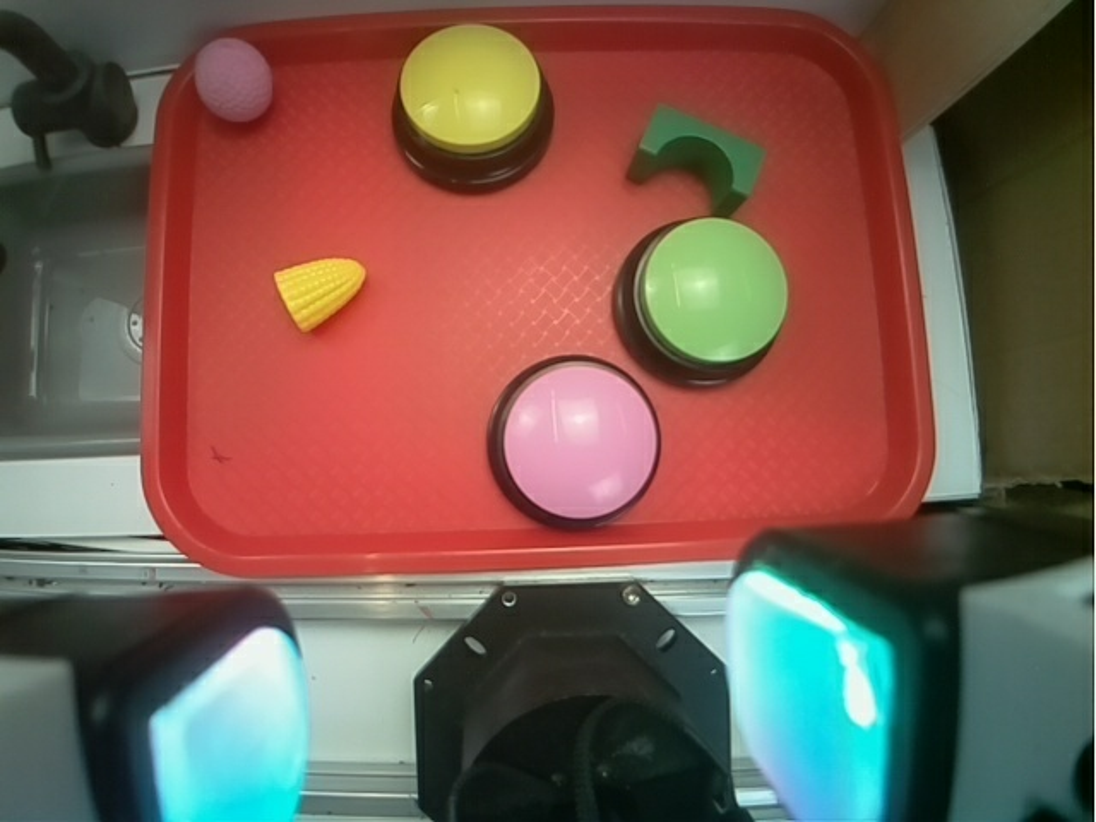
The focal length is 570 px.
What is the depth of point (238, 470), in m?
0.296
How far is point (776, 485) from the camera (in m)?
0.300
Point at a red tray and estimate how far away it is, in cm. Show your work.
Location: (428, 514)
Edge pixels: (146, 301), (914, 276)
Apparent span = sqrt((914 - 146)^2 + (301 - 276)^2) = 768 px
Actual span: about 41.2 cm
Distance from the camera = focal length * actual span / apparent span = 570 * 41.2 / 768 = 30.6 cm
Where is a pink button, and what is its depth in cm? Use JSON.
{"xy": [577, 440], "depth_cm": 26.5}
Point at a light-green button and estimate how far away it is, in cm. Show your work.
Location: (708, 297)
Edge pixels: (661, 239), (768, 345)
Apparent span = sqrt((768 - 661)^2 + (345 - 239)^2) = 151 px
Actual span: about 7.4 cm
Distance from the camera = focal length * actual span / apparent span = 570 * 7.4 / 151 = 27.9 cm
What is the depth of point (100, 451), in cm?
30.1
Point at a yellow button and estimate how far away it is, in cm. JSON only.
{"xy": [471, 98], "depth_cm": 28.1}
